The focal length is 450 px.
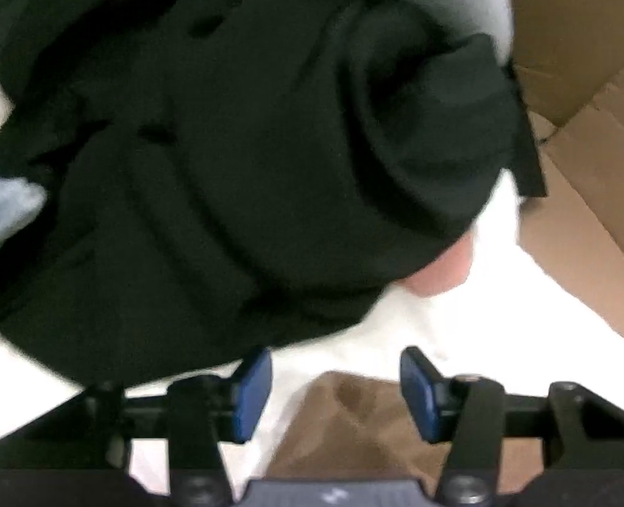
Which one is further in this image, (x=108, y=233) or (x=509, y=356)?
(x=509, y=356)

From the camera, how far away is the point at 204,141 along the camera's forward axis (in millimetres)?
155

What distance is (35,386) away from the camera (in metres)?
0.162

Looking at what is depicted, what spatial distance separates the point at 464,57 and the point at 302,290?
12.3 centimetres

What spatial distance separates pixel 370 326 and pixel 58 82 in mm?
175

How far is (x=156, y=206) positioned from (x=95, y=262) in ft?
0.110

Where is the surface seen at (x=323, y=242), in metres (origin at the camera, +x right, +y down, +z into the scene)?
(0.004, -0.004, 0.158)

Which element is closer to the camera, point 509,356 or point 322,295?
point 322,295

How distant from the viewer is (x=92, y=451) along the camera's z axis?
0.070 m

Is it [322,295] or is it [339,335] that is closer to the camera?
[322,295]

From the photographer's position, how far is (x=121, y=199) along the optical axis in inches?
6.22

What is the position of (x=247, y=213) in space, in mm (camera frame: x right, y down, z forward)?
(-22, -14, 156)

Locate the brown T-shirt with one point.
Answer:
(357, 418)

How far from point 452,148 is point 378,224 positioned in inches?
1.89

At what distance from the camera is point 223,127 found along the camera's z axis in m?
0.155

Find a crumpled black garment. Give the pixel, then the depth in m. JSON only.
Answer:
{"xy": [247, 186], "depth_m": 0.155}

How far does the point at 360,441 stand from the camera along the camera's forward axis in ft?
0.527

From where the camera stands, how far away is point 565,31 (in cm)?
35.3

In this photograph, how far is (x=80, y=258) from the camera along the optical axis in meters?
0.164
